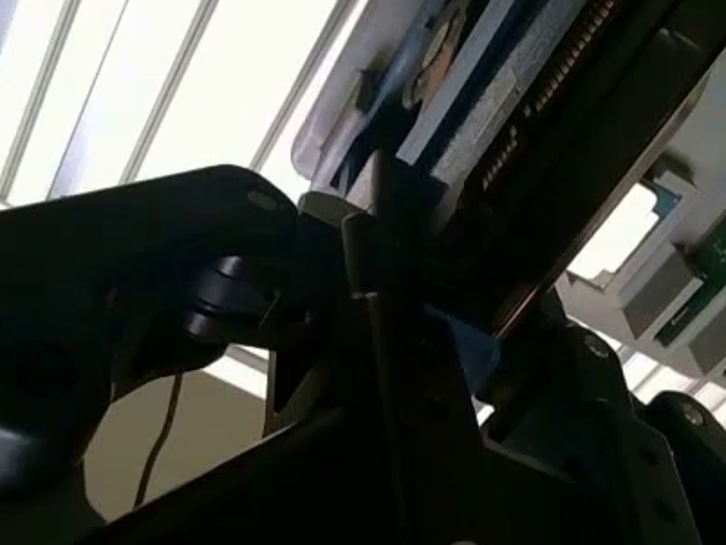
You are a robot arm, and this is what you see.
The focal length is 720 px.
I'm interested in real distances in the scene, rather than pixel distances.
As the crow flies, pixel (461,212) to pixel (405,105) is 8.7 cm.
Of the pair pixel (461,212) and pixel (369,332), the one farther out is pixel (461,212).
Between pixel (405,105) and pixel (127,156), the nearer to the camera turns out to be pixel (405,105).
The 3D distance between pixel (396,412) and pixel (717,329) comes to 24.1 cm.
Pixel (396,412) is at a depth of 7.8 cm.
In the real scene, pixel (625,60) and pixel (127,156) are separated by 21.7 cm, point to point.
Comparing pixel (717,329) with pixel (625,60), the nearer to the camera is pixel (625,60).
